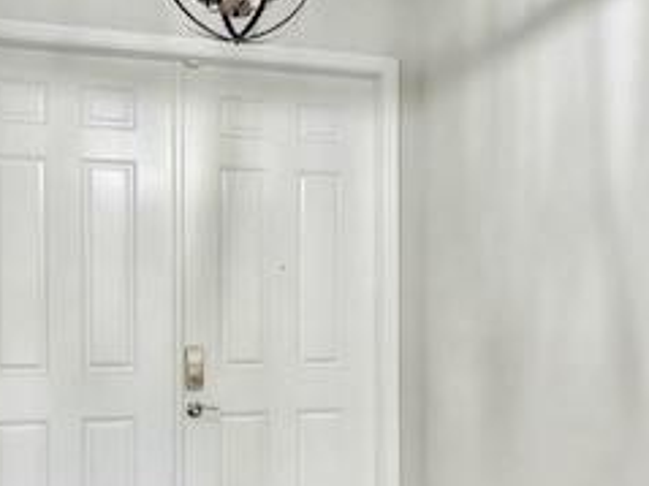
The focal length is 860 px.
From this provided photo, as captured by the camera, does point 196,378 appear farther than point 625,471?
Yes

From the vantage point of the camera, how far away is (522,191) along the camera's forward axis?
9.47 feet

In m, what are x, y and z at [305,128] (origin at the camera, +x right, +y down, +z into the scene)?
(-0.08, -0.47, 3.70)

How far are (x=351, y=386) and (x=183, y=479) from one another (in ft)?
2.62

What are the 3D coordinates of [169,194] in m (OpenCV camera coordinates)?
(-0.62, -0.19, 3.51)

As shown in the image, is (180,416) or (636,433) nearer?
(636,433)

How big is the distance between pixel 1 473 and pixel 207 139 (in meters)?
1.53

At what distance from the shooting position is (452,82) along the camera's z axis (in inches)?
135

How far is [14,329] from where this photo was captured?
3298mm

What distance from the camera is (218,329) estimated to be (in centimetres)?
353

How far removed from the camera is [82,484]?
3331 mm

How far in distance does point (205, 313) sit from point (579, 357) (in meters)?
1.59

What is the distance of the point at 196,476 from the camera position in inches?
136

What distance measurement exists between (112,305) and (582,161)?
6.14ft

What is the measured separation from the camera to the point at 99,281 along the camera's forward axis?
11.2 ft

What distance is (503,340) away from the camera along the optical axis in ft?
9.74

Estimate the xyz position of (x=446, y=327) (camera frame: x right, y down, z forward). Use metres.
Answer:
(0.49, 0.34, 3.43)

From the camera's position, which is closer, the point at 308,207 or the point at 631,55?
the point at 631,55

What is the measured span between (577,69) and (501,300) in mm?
834

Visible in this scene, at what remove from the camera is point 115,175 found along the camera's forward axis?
3.45 m

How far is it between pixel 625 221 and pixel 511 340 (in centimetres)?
72
